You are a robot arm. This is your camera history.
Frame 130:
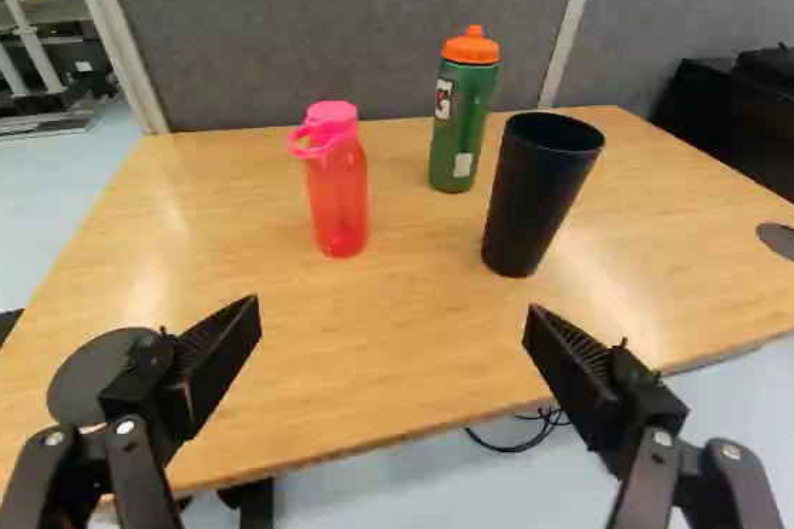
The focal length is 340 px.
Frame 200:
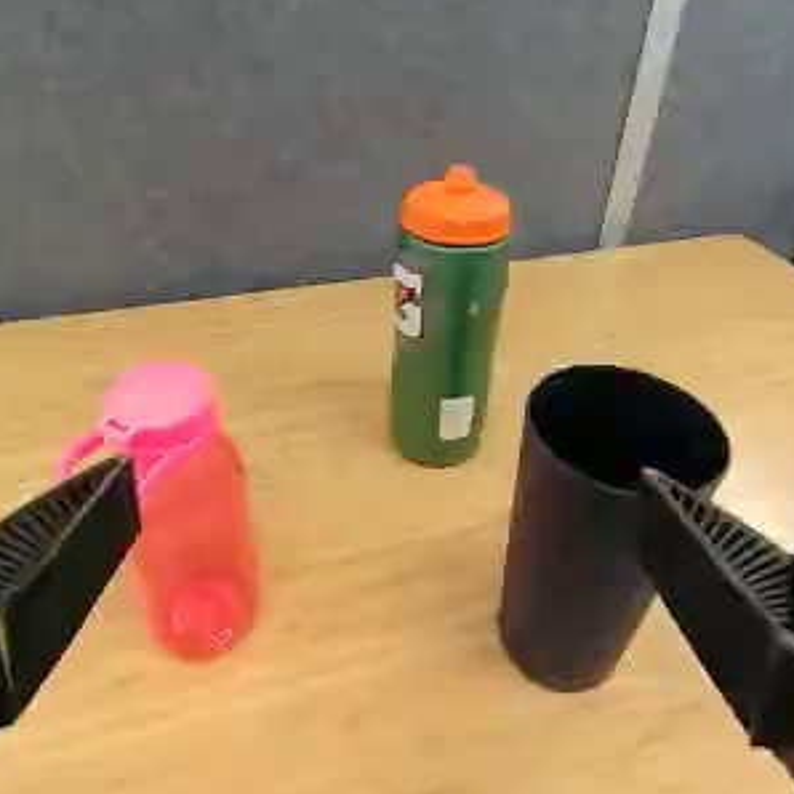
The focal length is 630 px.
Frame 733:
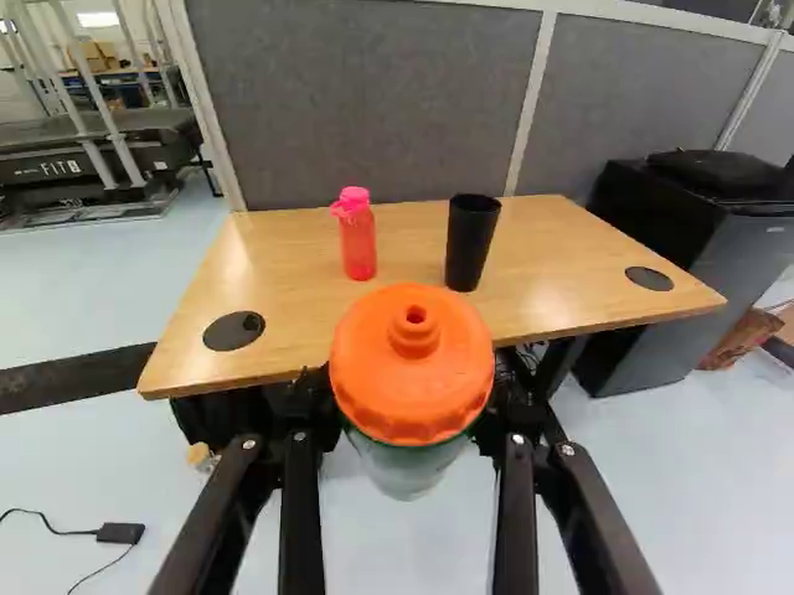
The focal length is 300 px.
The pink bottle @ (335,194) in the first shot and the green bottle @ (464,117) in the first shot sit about 0.21 m from each other.
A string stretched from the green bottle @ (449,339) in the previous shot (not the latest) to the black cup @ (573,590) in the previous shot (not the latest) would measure 0.18 m.
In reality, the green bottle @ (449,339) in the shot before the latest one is 0.07 m wide.
